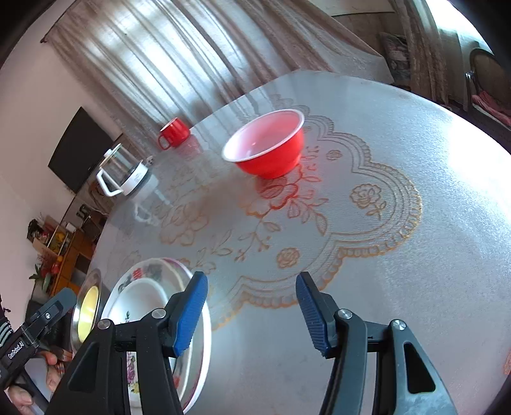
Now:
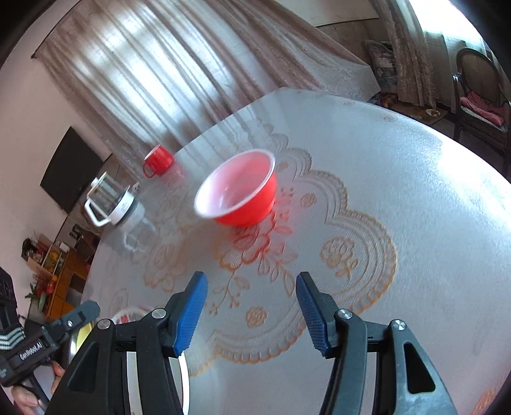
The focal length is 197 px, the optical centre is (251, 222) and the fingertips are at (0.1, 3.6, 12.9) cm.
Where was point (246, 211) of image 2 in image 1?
[275, 158]
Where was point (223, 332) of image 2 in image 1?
[250, 277]
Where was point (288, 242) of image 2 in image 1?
[317, 189]
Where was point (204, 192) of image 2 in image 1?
[231, 145]
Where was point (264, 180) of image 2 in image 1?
[293, 132]
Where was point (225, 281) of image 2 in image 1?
[253, 227]
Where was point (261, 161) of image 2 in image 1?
[289, 117]
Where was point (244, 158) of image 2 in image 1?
[271, 117]
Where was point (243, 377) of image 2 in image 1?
[274, 324]
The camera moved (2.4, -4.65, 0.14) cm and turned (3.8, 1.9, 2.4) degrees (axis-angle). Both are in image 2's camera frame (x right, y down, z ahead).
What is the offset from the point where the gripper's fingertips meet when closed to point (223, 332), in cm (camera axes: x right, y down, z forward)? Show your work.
Match in image 1: (250, 277)
Lens distortion: too large to triangulate
Estimated depth: about 17.2 cm
Right of the camera: about -2.8 cm
Down from the camera: about 10.9 cm
Offset = (right, down, depth) - fingertips = (-2.8, 10.9, 17.2) - (0.1, 3.6, 12.9) = (-2.9, 7.3, 4.3) cm
Between the fingers? no
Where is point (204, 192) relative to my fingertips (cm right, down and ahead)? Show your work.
Match in image 1: (231, 145)
Lens distortion: too large to triangulate
Estimated depth: about 25.9 cm
Right of the camera: about -6.4 cm
Down from the camera: about -4.1 cm
Offset = (right, down, depth) - fingertips = (-6.4, -4.1, 25.9) - (0.1, 3.6, 12.9) = (-6.5, -7.7, 13.0) cm
Between the fingers? no
